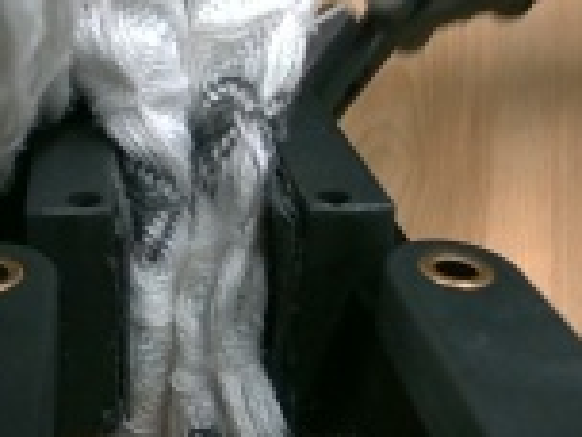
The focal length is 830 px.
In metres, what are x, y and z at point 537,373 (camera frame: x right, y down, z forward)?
(0.018, 0.012, 0.069)

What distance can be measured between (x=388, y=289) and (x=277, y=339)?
0.016 m

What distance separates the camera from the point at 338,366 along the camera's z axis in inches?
3.50

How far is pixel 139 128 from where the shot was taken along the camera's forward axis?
0.293ft

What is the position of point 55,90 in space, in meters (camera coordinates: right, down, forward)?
(-0.025, -0.014, 0.086)

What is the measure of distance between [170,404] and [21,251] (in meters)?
0.026

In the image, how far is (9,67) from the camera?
75 millimetres

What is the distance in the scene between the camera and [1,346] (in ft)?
0.210

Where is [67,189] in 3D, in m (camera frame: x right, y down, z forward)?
(-0.022, -0.003, 0.081)

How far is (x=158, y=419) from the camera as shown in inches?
3.61

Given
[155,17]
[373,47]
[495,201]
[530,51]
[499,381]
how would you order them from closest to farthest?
1. [499,381]
2. [155,17]
3. [373,47]
4. [495,201]
5. [530,51]

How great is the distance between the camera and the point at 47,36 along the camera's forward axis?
0.080m

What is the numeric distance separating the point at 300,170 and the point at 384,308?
0.056 ft

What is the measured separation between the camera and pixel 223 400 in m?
0.090

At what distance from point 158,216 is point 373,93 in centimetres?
24.5

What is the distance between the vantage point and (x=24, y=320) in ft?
0.221

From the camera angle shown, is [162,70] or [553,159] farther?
[553,159]

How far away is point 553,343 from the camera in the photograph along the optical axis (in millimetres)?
73

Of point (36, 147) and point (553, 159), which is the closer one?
point (36, 147)

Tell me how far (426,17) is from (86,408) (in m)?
0.133

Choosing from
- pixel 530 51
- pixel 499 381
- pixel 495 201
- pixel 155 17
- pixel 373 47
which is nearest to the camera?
pixel 499 381

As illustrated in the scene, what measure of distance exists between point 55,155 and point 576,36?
314 millimetres

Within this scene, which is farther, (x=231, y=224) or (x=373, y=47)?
(x=373, y=47)
